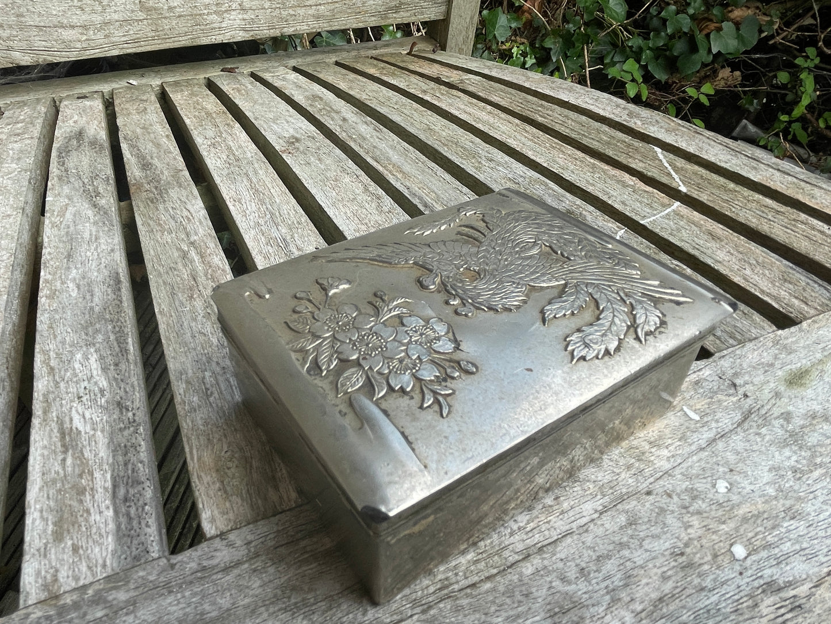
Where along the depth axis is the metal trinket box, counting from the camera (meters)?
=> 0.266 m
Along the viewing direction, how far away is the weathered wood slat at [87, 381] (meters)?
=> 0.338 m
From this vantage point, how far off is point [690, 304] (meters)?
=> 0.304 m
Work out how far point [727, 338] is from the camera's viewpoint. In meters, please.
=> 0.383 m
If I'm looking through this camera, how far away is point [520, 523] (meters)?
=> 0.293 m
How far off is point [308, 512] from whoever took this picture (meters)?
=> 0.287 m
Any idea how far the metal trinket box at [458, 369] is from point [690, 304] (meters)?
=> 0.115 m
